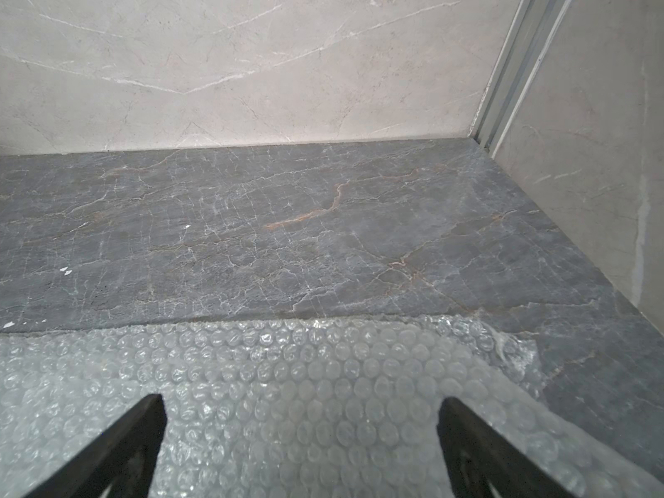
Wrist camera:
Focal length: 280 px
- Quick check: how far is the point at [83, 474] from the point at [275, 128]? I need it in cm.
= 43.1
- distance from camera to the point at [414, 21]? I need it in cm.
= 36.6
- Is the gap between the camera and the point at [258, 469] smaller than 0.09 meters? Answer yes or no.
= no
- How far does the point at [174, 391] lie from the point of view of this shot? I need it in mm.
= 165
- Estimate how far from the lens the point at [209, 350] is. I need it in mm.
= 185
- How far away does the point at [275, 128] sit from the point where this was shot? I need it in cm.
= 42.5
